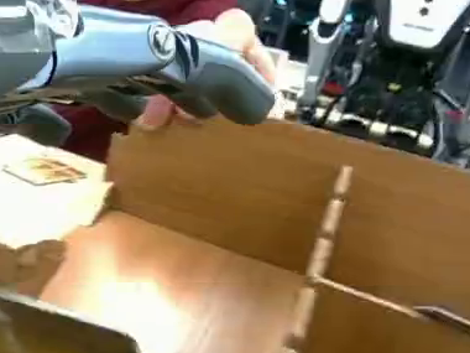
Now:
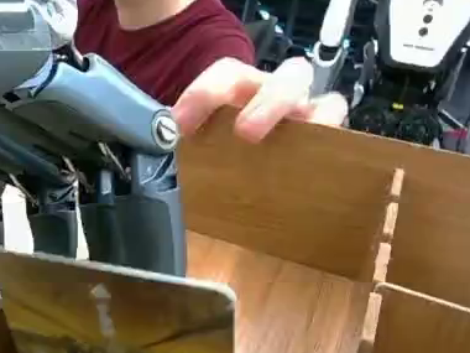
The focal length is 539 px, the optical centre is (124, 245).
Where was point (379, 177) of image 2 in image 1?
[327, 175]
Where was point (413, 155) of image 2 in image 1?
[363, 154]
